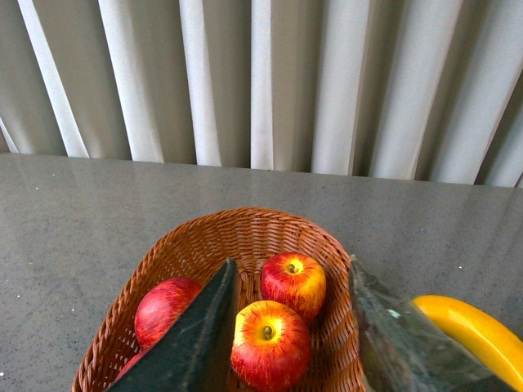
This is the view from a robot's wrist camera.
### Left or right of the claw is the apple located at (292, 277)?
right

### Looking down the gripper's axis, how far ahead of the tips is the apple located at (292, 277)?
0.166 m

